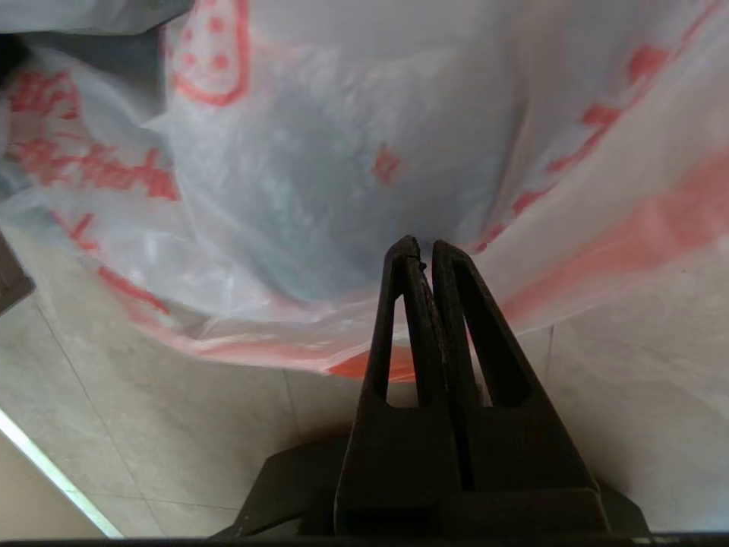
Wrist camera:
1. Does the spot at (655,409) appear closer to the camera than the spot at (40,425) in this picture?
yep
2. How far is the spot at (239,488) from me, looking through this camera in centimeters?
75
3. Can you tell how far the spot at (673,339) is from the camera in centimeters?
46
